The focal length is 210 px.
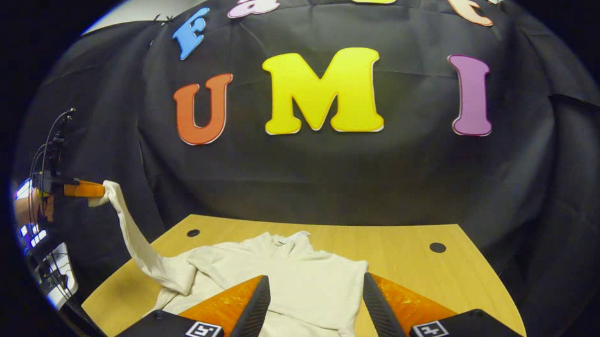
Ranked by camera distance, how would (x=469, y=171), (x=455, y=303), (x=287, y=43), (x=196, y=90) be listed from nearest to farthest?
1. (x=455, y=303)
2. (x=469, y=171)
3. (x=287, y=43)
4. (x=196, y=90)

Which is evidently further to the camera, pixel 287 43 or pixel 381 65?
pixel 287 43

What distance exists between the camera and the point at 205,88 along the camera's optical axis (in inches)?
26.92

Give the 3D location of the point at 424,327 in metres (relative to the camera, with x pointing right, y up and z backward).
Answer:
(0.053, -0.076, -0.050)

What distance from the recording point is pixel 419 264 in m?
0.41

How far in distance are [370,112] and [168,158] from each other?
85.1cm

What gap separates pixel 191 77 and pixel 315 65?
510 mm

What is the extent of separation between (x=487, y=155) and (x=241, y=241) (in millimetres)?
877

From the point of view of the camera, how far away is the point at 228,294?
0.340 feet

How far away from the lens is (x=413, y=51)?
457mm

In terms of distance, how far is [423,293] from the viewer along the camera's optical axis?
1.020ft

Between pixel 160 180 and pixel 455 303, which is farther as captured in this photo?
pixel 160 180

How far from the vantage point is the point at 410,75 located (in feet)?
1.58

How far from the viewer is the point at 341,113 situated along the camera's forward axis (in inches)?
22.73

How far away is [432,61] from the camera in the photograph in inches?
17.58

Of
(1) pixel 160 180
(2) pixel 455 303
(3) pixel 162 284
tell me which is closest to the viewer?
(2) pixel 455 303

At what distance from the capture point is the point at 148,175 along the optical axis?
84.8 centimetres

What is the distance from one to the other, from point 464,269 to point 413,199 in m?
0.31

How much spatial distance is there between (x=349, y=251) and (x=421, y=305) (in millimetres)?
493

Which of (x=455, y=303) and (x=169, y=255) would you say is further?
(x=169, y=255)

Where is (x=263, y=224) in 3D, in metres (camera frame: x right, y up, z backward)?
(-0.142, -0.234, -0.740)

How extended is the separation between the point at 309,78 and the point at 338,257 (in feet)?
1.94

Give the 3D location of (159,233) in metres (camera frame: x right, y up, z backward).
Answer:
(-0.760, -0.358, -0.861)
